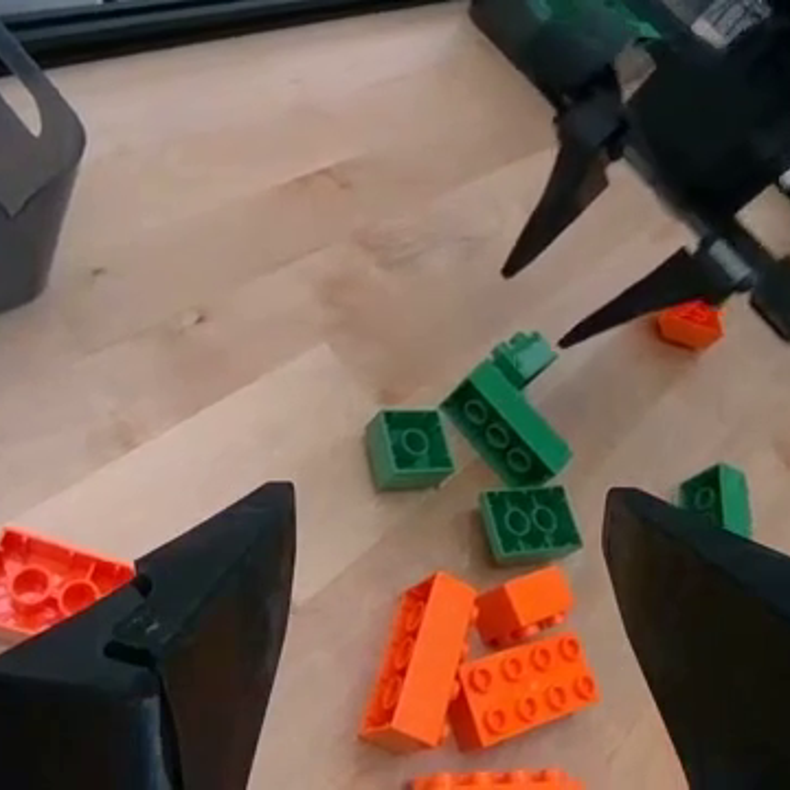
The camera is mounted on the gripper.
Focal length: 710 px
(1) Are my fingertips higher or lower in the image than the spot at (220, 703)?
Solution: Higher.
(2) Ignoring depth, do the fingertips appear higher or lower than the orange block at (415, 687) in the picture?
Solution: Higher.
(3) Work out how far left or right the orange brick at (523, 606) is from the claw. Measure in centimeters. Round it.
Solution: Right 5 cm.
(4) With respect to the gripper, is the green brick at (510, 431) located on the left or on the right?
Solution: Right.
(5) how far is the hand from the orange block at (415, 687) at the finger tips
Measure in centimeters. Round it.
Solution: Approximately 18 cm.
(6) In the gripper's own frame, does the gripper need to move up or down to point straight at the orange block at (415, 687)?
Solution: Down.
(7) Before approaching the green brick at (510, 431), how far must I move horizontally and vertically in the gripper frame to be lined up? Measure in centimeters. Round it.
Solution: Right 5 cm, down 8 cm.
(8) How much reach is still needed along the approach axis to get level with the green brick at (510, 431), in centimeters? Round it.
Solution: Approximately 23 cm.
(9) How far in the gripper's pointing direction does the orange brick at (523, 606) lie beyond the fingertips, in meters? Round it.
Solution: Approximately 0.15 m.
